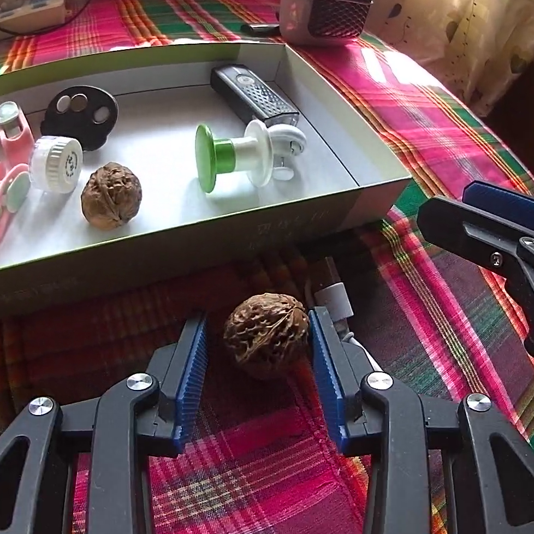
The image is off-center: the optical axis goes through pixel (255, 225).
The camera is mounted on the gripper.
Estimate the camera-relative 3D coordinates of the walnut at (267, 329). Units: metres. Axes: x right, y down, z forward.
(0.003, 0.032, 0.108)

